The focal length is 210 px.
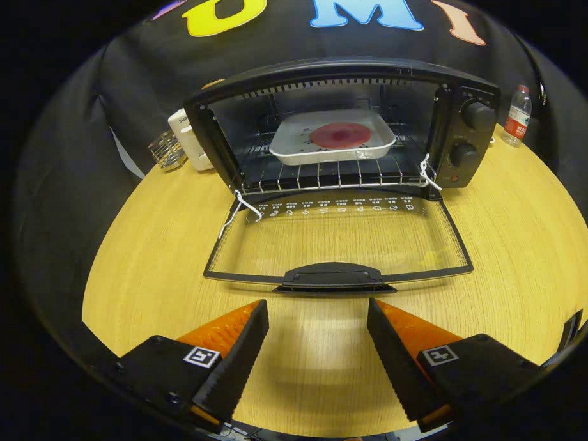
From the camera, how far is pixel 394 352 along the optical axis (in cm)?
7.7

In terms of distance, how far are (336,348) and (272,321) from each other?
69 millimetres

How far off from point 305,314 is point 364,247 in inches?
3.99

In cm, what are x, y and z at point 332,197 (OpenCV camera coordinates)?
(4.9, -3.5, 26.6)

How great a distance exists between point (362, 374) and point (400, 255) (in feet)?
0.47

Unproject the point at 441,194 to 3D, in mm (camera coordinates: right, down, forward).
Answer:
(200, -42, 233)

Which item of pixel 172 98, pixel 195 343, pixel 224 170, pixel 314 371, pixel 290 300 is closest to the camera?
pixel 195 343

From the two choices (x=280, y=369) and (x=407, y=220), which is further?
(x=407, y=220)

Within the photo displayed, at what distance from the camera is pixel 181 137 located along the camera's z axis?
0.32 m

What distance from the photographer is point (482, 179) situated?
228 millimetres

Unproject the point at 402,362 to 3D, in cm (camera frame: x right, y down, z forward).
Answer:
(4.7, 7.5, 6.4)

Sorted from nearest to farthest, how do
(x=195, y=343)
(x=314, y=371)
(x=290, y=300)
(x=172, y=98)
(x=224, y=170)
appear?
1. (x=195, y=343)
2. (x=314, y=371)
3. (x=290, y=300)
4. (x=224, y=170)
5. (x=172, y=98)

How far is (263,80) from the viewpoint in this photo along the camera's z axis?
13.9 centimetres

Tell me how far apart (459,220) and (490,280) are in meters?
0.10

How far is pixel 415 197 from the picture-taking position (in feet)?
0.77

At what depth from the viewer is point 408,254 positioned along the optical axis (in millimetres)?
194

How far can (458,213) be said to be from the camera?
0.679 feet

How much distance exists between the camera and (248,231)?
26.6 cm

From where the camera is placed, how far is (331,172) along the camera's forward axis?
24.1 cm

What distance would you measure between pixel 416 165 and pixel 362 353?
0.24m

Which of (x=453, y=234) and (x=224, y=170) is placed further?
(x=224, y=170)

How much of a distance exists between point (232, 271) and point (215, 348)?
153 millimetres

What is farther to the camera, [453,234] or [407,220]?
[407,220]
